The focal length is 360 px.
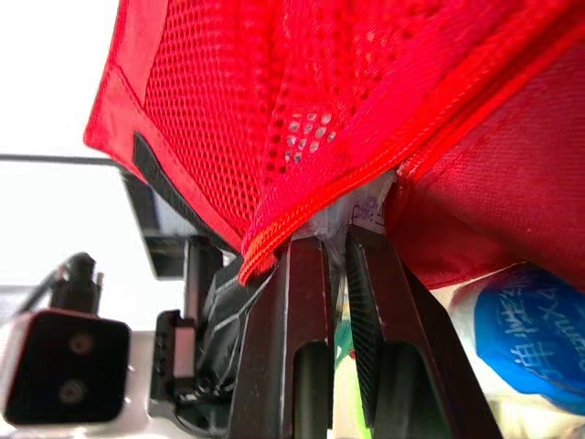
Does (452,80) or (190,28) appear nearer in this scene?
(452,80)

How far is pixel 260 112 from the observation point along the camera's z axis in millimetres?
96

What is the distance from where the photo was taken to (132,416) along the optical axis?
143mm

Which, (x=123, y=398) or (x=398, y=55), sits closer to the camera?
(x=398, y=55)

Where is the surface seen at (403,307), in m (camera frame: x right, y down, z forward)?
(0.020, 0.016, 0.064)

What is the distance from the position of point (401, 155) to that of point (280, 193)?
0.094 feet

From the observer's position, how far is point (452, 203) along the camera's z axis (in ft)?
0.29

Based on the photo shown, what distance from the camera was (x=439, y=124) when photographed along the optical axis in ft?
0.23

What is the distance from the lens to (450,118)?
7.0 cm

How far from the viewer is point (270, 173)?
9.4cm

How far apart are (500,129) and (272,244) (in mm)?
53

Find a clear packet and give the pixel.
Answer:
(367,208)

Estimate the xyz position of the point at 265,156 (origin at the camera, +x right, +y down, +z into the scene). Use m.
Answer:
(-0.008, -0.016, 0.095)

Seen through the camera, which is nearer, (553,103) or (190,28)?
(553,103)

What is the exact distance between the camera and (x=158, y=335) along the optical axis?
0.14 metres

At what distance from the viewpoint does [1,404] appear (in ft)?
0.36

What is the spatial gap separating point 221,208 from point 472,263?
0.267ft
